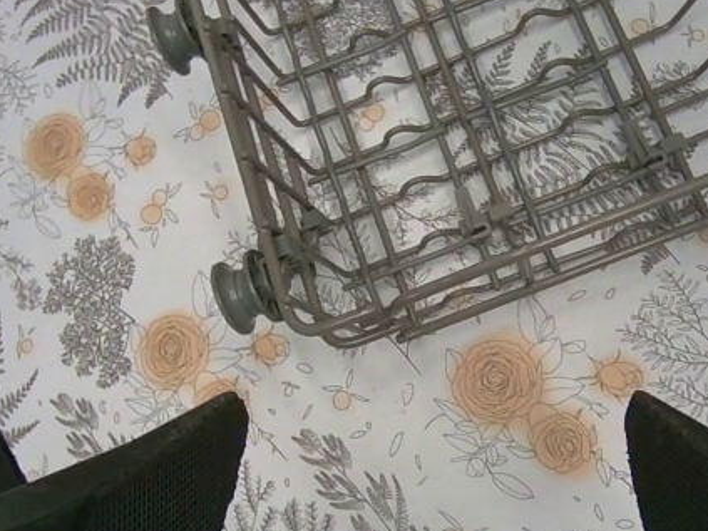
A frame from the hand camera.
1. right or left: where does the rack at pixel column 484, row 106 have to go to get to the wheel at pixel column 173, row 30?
left
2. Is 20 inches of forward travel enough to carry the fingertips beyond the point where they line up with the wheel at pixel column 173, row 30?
yes
